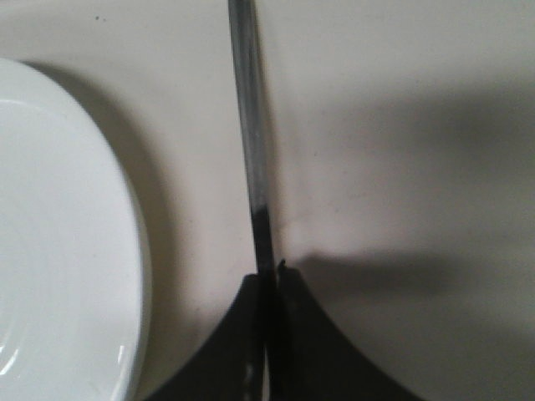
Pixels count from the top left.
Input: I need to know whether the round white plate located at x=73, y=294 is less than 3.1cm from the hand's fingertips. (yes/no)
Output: No.
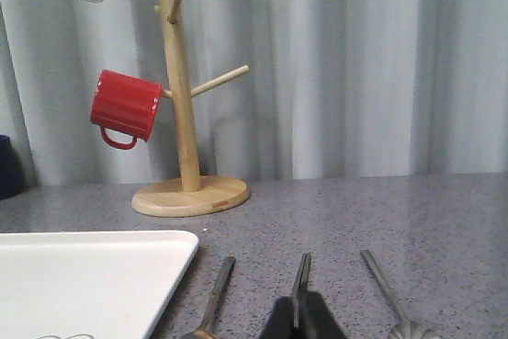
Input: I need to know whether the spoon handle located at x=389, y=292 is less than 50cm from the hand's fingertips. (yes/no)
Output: Yes.
